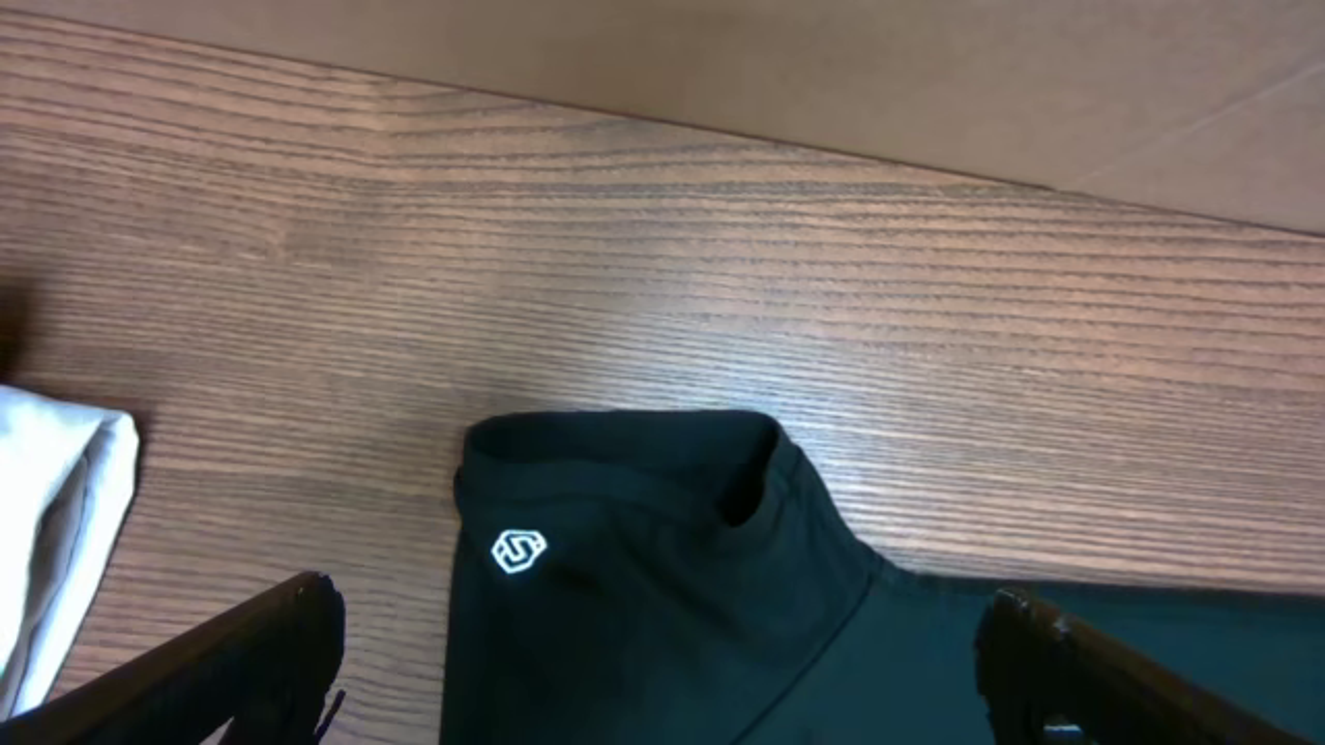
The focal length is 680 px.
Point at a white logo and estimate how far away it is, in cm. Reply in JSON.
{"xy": [518, 547], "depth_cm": 24.8}
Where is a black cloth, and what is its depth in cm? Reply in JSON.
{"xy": [707, 621], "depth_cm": 25.1}
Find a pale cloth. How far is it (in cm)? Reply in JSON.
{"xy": [67, 441], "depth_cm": 21.3}
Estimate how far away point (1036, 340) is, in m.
0.288
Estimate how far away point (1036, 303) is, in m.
0.291
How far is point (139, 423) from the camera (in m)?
0.246
